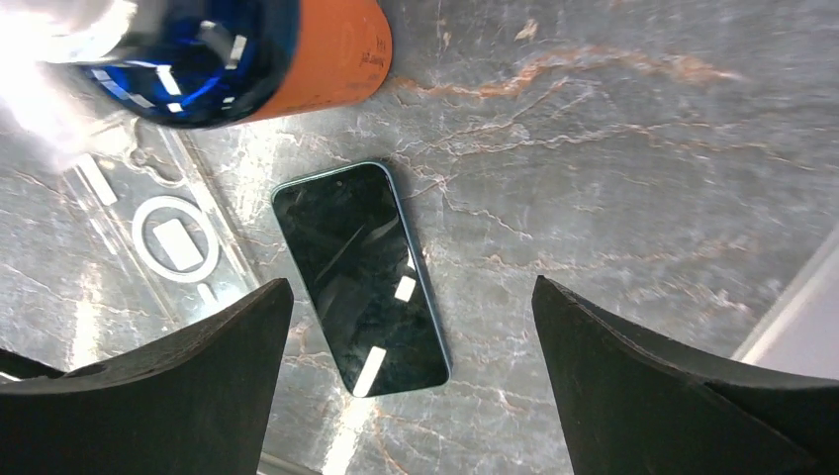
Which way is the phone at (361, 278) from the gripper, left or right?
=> Left.
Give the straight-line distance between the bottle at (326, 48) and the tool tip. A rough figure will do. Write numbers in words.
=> Three inches.
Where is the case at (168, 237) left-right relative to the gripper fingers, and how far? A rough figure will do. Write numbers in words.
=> Left: six inches.
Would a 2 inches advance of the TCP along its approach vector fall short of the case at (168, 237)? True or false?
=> True.
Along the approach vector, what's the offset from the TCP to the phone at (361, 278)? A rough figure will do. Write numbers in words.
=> Two inches.
